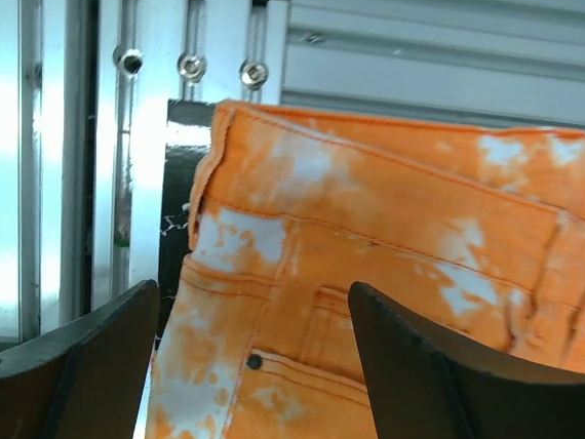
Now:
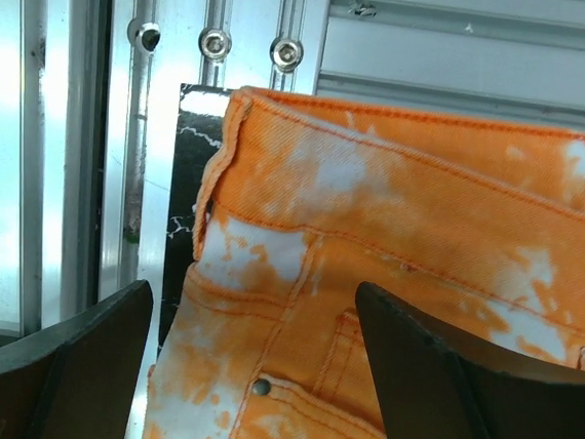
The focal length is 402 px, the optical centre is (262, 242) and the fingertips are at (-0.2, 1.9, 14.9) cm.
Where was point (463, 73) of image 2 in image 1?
[396, 87]
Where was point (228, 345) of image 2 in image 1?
[223, 324]
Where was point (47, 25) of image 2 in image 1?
[43, 51]
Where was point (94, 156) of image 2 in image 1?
[85, 169]
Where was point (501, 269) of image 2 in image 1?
[443, 237]
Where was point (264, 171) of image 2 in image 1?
[249, 167]
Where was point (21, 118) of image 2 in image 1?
[18, 135]
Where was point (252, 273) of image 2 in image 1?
[241, 257]
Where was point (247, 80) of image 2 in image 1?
[224, 96]
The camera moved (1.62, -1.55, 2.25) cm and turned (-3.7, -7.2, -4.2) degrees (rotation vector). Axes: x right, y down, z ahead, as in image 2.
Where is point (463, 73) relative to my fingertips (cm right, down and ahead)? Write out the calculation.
In image 1: (396, 87)
Lens distortion: small
With the camera's turn undone = (396, 87) rotated by (3.7, 7.2, 4.2) degrees = (473, 60)
Disparity in y = 60 - 73 = -13 px
Pixels from centre = 60 - 242 = -182 px
Depth = (focal length * move down - pixels from centre * move ahead) / disparity = (402 * (-1.55) - (-182) * 2.25) / (-13) = (-623.1 - (-409.5)) / (-13) = -213.6 / (-13) = 16.4 cm
Right of the camera = (x - centre x) * depth / focal length = (463 - 262) * 16.4 / 402 = 8.2 cm
Down from the camera = (y - centre y) * depth / focal length = (73 - 242) * 16.4 / 402 = -6.9 cm
Offset = (right, down, depth) - fingertips = (8.2, -6.9, 16.4) - (-0.2, 1.9, 14.9) = (8.4, -8.8, 1.5) cm
If I closed now, would that point be between the fingertips? no
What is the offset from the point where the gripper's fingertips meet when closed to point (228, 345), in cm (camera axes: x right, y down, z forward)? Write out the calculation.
In image 1: (223, 324)
Lens distortion: small
With the camera's turn undone = (223, 324) rotated by (3.7, 7.2, 4.2) degrees = (269, 296)
Disparity in y = 296 - 345 = -49 px
Pixels from centre = 296 - 242 = 54 px
Depth = (focal length * move down - pixels from centre * move ahead) / disparity = (402 * (-1.55) - 54 * 2.25) / (-49) = (-623.1 - 121.5) / (-49) = -744.6 / (-49) = 15.2 cm
Right of the camera = (x - centre x) * depth / focal length = (228 - 262) * 15.2 / 402 = -1.3 cm
Down from the camera = (y - centre y) * depth / focal length = (345 - 242) * 15.2 / 402 = 3.9 cm
Offset = (right, down, depth) - fingertips = (-1.3, 3.9, 15.2) - (-0.2, 1.9, 14.9) = (-1.1, 2.0, 0.3) cm
If I closed now, would that point be between the fingertips? maybe
